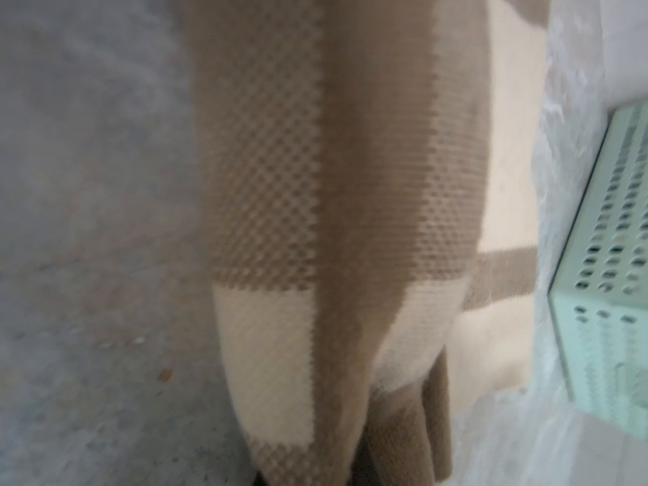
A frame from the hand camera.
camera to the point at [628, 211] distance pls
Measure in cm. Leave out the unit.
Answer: 28.0
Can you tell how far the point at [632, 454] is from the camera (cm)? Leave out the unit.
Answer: 43.4
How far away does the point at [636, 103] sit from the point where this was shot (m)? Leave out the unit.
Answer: 0.363
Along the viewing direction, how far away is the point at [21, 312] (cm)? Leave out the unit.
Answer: 5.8
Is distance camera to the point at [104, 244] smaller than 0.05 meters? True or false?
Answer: false
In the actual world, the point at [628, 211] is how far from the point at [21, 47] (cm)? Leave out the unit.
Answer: 43.2
